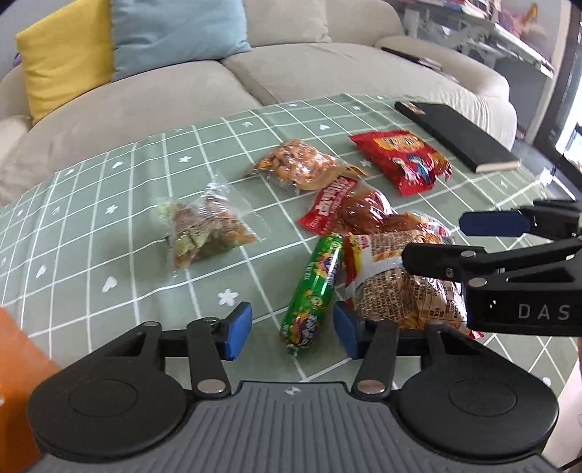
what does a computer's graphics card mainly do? it mainly handles drawing images and video for the screen.
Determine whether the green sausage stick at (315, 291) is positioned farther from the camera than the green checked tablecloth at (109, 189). no
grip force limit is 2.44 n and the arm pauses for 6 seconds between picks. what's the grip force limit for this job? the grip force limit is 2.44 n.
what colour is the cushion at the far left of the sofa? it's yellow.
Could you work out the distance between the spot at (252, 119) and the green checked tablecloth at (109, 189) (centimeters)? 21.6
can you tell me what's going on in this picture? a black gripper with blue-tipped fingers is reaching toward a speckled green stick on a checked table, with several shiny snack-like packets around it and a beige sofa behind.
